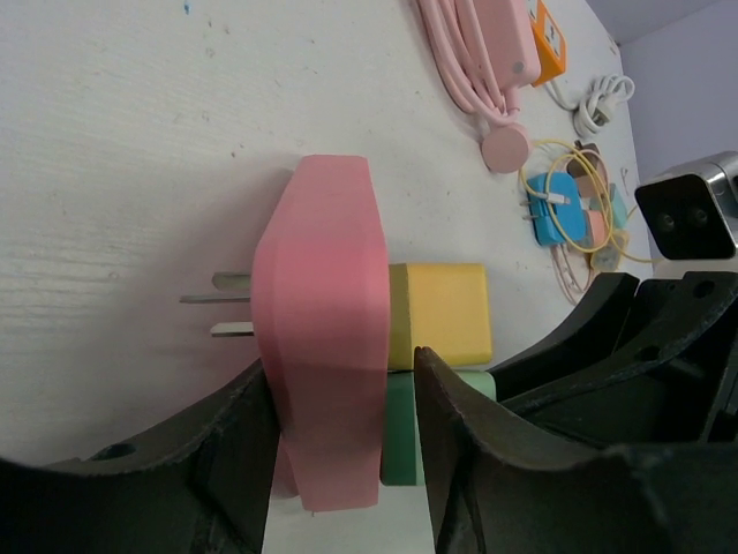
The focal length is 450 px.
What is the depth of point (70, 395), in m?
0.139
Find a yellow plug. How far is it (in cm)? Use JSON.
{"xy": [439, 299], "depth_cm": 17.4}
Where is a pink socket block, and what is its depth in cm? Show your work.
Position in the image: (318, 274)
Edges: (255, 333), (389, 333)
Span in the image = 389 − 255 = 134 px
True span ≈ 3.2 cm
Distance from the camera = focal length × true span ÷ span in the image = 450 × 3.2 ÷ 134 = 10.7 cm
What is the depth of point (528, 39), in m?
0.326
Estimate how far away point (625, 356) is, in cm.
16.2
